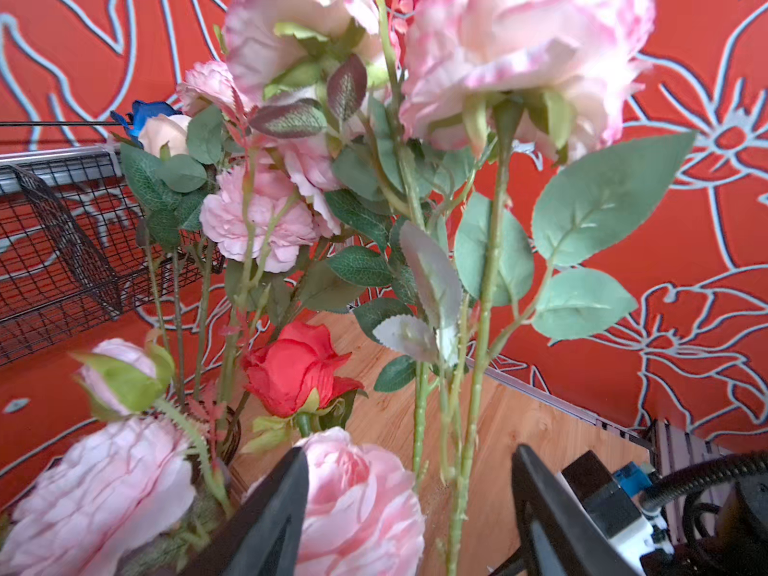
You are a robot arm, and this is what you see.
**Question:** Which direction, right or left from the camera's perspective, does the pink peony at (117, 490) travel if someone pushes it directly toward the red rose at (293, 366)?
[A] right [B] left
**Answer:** [A]

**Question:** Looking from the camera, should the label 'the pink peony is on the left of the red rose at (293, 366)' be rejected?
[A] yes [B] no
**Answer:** [B]

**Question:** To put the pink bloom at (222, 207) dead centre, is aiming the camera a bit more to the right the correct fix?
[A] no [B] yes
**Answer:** [A]

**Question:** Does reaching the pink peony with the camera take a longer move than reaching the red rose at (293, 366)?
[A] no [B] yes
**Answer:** [A]

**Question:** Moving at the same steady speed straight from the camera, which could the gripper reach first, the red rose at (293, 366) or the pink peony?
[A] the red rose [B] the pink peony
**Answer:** [B]

